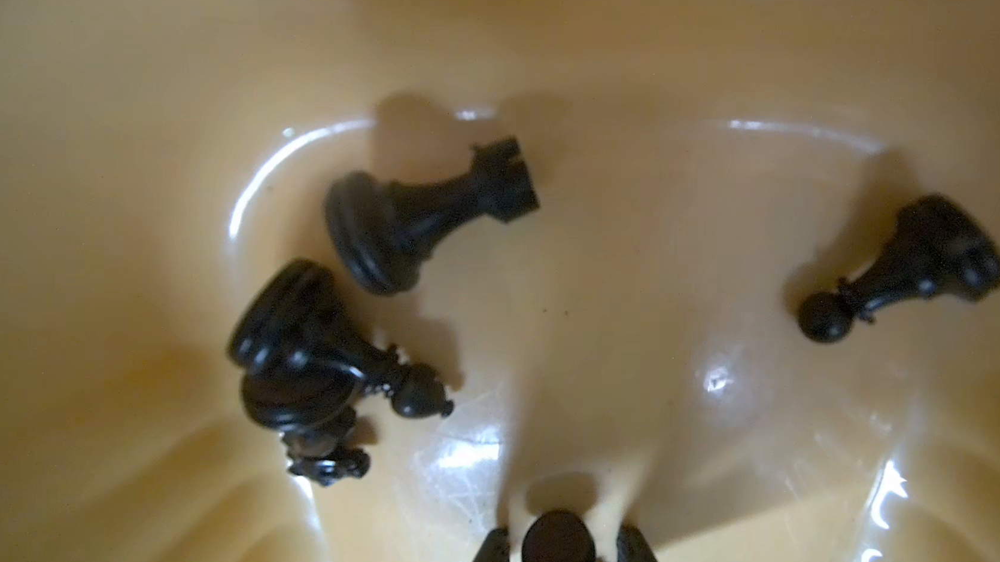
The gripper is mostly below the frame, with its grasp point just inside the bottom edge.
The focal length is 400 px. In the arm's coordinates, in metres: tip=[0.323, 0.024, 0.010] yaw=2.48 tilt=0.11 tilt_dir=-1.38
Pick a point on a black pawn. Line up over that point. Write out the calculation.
Black pawn: pixel (558, 552)
Going straight down, the gripper lands at: (557, 551)
Error right in the image ~ 0.000 m
Error up in the image ~ 0.005 m
Image right, in the arm's axes = (cos(yaw), sin(yaw)) = (cos(2.48), sin(2.48)) = (-0.789, 0.614)
Image up, in the arm's axes = (-sin(yaw), cos(yaw)) = (-0.614, -0.789)
Move = error right * image right + error up * image up = 0.000 * (-0.789, 0.614) + 0.005 * (-0.614, -0.789) = (-0.003, -0.004) m
New position = tip + move = (0.323, 0.024) + (-0.003, -0.004) = (0.320, 0.020) m
Distance to move = sqrt((-0.003)**2 + (-0.004)**2) = 0.005 m
Lined up before the move (within 0.02 m)? 0.005 < 0.02, so yes
